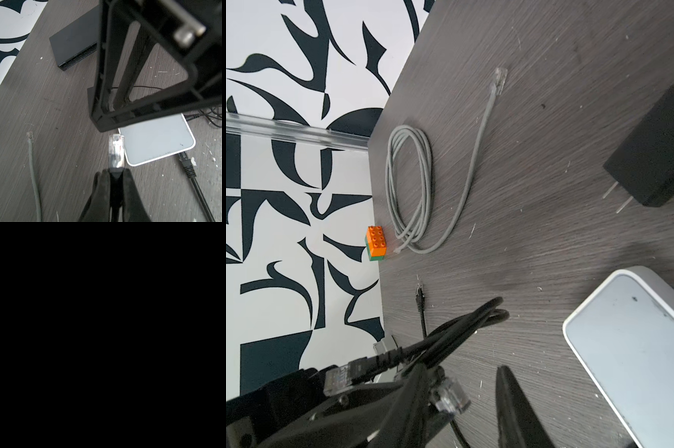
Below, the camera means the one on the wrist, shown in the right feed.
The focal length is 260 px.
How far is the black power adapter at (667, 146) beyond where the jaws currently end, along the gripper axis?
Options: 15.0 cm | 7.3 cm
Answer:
7.3 cm
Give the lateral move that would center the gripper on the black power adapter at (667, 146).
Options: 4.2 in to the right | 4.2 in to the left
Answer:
4.2 in to the right
